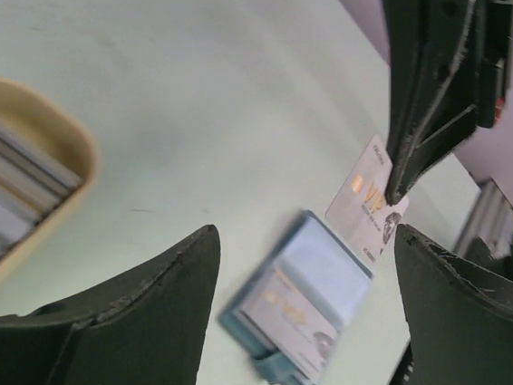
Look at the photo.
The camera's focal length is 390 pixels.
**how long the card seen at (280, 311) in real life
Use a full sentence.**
Measured end to end, the card seen at (280, 311) is approximately 0.088 m.

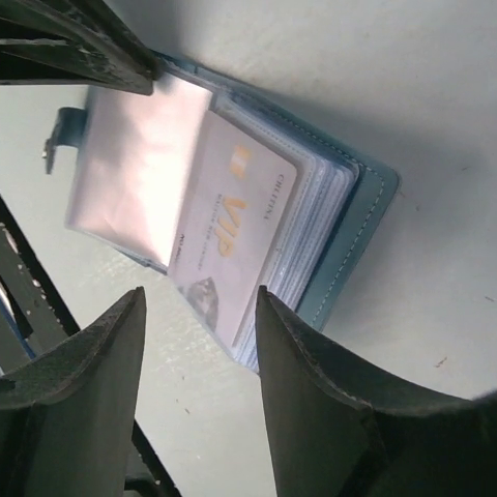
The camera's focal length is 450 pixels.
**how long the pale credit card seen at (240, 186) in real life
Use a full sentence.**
Measured end to end, the pale credit card seen at (240, 186) is approximately 0.082 m.

